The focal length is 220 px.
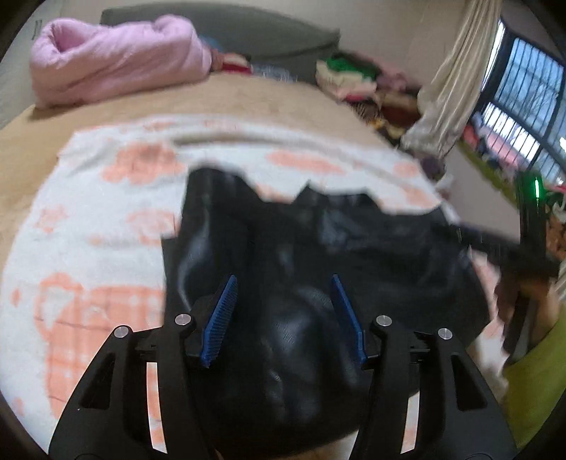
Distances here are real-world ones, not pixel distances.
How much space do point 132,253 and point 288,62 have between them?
6.198 ft

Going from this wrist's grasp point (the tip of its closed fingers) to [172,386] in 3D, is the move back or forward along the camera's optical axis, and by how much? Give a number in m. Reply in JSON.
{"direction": "back", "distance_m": 0.088}

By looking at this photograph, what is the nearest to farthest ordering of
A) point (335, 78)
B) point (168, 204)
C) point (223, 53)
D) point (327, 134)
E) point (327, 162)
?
point (168, 204), point (327, 162), point (327, 134), point (223, 53), point (335, 78)

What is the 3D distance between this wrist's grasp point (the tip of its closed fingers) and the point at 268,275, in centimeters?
4.8

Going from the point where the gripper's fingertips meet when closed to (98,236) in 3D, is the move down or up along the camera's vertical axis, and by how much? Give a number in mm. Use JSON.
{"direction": "up", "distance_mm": 23}

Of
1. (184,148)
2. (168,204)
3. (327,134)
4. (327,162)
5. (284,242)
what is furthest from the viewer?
(327,134)

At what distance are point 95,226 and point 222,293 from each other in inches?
8.44

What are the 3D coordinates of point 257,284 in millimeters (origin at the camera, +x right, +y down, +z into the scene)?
(-20, 46, 168)

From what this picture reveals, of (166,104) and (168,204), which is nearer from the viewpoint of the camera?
(168,204)

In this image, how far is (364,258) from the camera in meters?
0.232

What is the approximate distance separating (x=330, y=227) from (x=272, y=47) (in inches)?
71.63

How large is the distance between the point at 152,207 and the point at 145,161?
100mm

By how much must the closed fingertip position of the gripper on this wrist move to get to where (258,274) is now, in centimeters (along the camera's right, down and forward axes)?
(-2.0, 0.5, 4.4)

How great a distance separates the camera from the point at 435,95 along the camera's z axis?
4.287 feet

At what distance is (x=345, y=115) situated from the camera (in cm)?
98.3

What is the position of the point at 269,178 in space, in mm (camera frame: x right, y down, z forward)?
(-23, -78, 355)

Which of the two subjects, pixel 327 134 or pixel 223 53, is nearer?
pixel 327 134

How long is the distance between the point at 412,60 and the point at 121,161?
2.609m

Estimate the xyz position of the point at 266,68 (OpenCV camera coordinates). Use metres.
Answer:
(-0.131, -1.250, 1.407)

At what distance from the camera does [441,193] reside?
126.8cm

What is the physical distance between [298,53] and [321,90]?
0.402 metres

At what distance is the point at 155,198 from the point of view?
0.250m

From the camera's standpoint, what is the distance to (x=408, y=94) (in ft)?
4.475

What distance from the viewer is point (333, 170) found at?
0.451 meters

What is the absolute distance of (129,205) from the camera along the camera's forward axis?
227 millimetres

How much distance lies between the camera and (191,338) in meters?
0.066

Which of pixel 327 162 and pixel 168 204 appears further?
pixel 327 162
